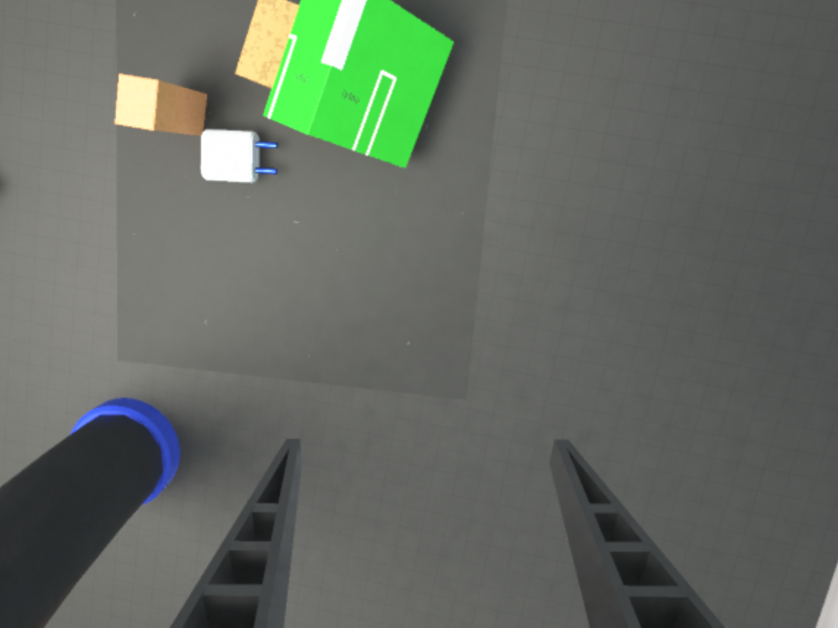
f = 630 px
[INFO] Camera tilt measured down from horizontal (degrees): 76
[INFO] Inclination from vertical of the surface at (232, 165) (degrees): 89
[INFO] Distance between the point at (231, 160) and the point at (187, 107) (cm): 5
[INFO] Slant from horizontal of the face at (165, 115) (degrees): 90
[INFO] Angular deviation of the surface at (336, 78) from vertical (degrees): 37
